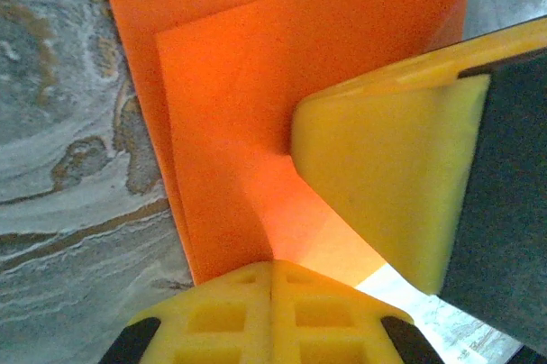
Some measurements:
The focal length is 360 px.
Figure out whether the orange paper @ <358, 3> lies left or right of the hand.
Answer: right
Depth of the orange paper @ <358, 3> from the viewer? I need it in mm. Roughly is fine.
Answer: 78
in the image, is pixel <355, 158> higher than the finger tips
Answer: yes
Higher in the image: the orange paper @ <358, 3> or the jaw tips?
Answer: the orange paper @ <358, 3>
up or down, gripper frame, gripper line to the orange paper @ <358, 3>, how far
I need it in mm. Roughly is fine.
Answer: 67 up
